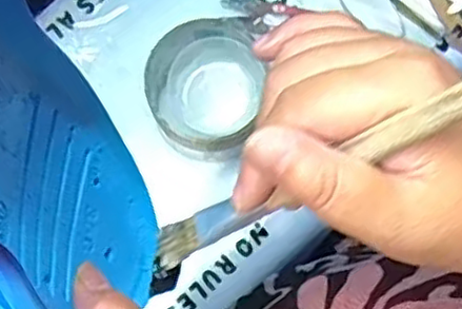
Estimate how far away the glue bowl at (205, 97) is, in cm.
47.5
